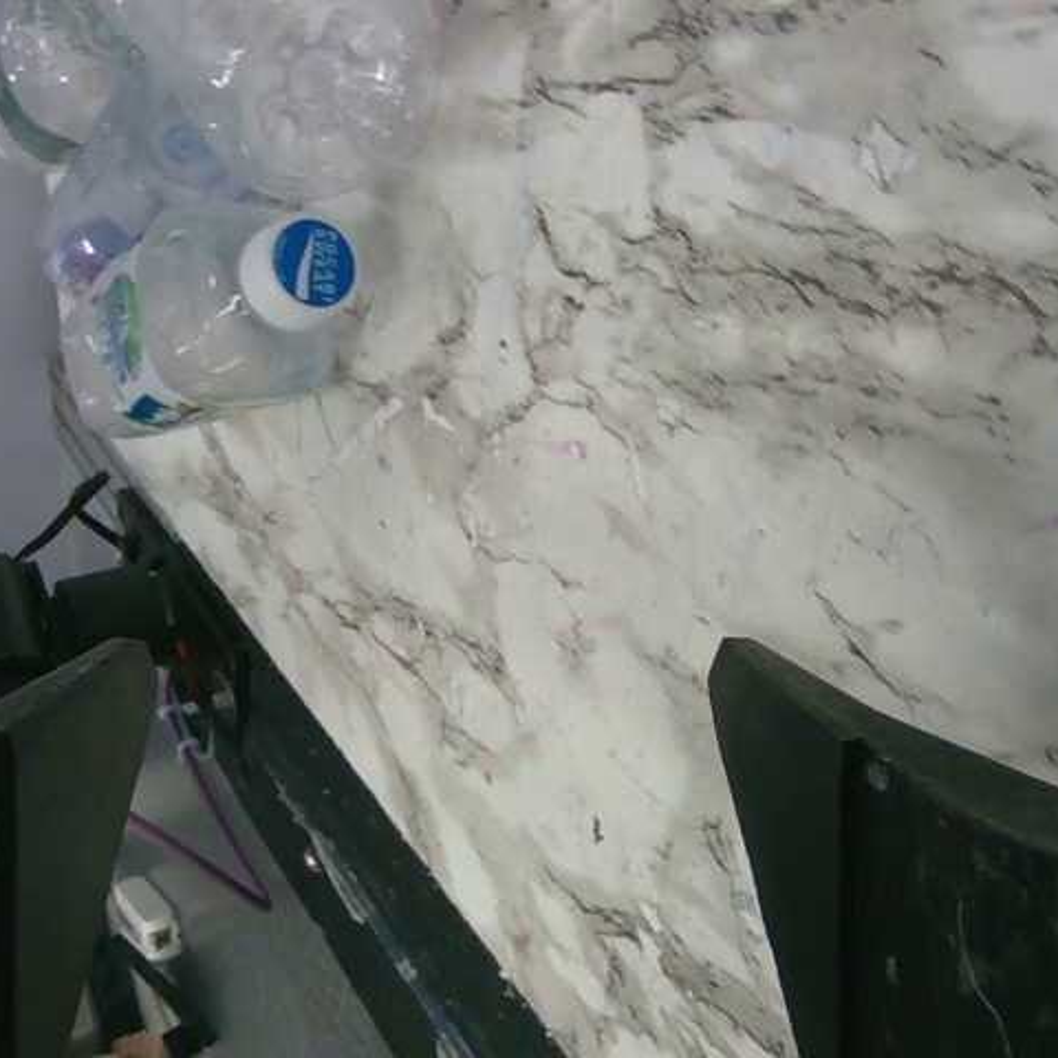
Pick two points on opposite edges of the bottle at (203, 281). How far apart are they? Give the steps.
True size: about 6.3 cm
Endpoints: (185, 208), (235, 409)
Size in the image = sqrt((235 - 185)^2 + (409 - 208)^2) = 207 px
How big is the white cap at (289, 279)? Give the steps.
True size: about 3.3 cm
Endpoints: (256, 313), (340, 229)
Size in the image = sqrt((340 - 256)^2 + (313 - 229)^2) = 119 px
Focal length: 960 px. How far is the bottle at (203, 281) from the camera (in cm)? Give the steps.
Depth = focal length * true size / size in the image = 960 * 6.3 / 207 = 29.2 cm
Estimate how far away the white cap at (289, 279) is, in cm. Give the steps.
Depth = focal length * true size / size in the image = 960 * 3.3 / 119 = 26.6 cm
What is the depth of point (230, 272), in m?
0.28
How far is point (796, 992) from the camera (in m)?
0.12
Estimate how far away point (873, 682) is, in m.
0.18
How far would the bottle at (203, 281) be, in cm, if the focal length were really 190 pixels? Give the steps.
Depth = focal length * true size / size in the image = 190 * 6.3 / 207 = 5.8 cm
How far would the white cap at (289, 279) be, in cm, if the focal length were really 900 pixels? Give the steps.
Depth = focal length * true size / size in the image = 900 * 3.3 / 119 = 25.0 cm
